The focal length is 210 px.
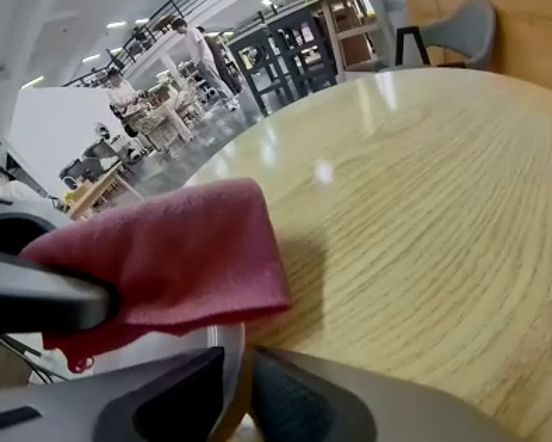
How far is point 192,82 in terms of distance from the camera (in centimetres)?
336.6

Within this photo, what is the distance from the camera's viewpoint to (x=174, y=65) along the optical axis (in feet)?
11.215

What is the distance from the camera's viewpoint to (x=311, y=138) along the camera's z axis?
0.242 metres

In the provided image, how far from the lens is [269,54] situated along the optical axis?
1.804m

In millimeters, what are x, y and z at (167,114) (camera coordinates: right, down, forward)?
(-1500, -1580, 2619)

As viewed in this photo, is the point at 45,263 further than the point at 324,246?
No

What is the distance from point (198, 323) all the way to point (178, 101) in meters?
3.613

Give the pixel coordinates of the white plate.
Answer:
(233,351)

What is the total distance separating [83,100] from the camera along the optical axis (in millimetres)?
3164

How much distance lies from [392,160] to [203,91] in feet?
13.788

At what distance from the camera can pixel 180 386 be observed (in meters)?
0.058

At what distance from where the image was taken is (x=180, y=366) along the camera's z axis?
2.70 inches

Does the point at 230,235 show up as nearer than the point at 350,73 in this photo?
Yes

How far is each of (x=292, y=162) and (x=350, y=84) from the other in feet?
0.694

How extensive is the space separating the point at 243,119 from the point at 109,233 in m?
2.781

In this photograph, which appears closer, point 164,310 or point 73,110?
point 164,310

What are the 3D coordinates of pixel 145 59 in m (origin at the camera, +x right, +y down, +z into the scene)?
(-2.456, -3.356, 3.185)

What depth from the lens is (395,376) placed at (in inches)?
2.92
